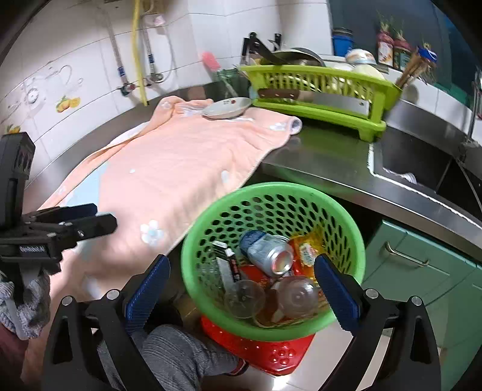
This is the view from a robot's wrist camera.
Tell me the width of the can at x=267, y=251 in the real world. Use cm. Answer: 6.4 cm
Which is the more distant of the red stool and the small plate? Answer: the small plate
